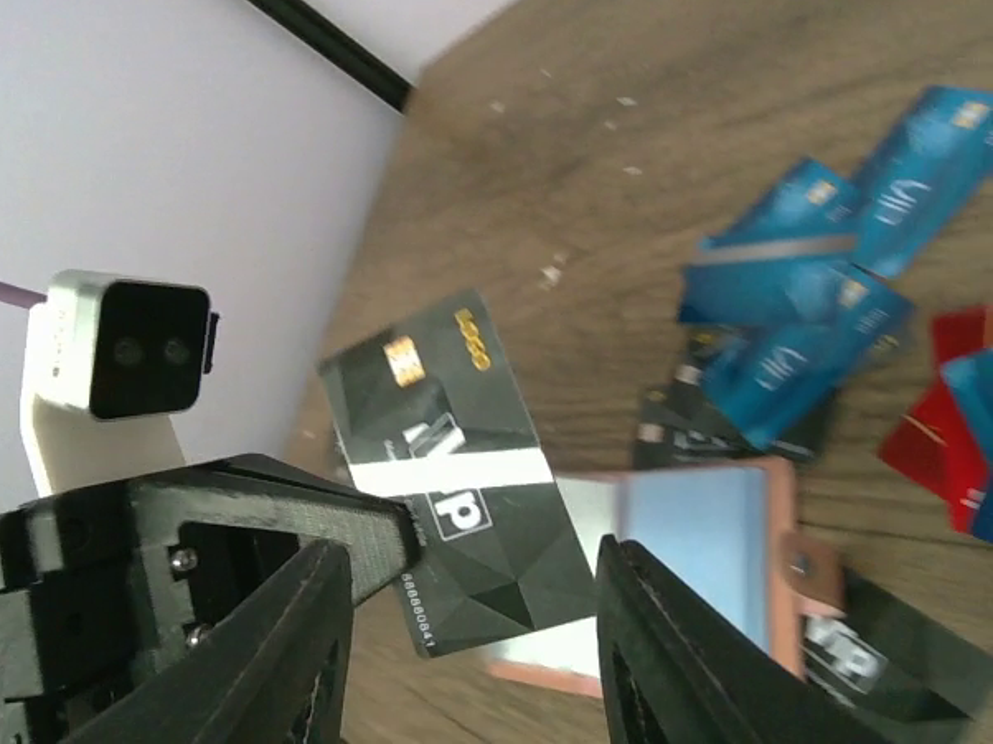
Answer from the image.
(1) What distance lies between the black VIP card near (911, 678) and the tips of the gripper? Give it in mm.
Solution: 204 millimeters
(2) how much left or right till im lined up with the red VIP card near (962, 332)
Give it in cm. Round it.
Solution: 19 centimeters right
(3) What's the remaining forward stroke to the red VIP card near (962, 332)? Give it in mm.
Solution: 152 millimeters
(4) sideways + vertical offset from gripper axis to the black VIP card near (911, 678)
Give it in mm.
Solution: 147 millimeters right, 118 millimeters down
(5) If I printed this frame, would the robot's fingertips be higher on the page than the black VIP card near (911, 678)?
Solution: yes
